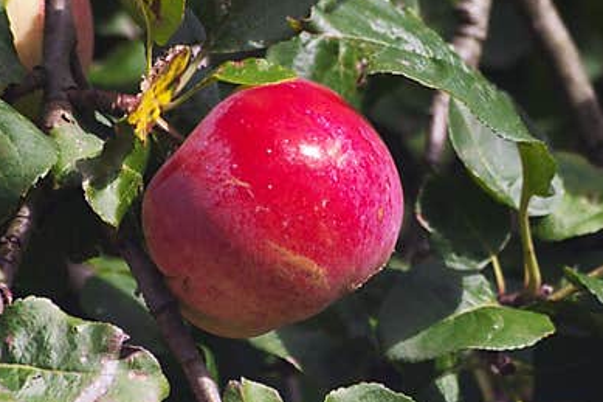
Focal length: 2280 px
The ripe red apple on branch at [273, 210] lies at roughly 22.8 inches from the camera.
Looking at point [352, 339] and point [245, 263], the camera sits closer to point [245, 263].
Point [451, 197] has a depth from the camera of 26.7 inches.
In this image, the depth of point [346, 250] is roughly 23.3 inches.
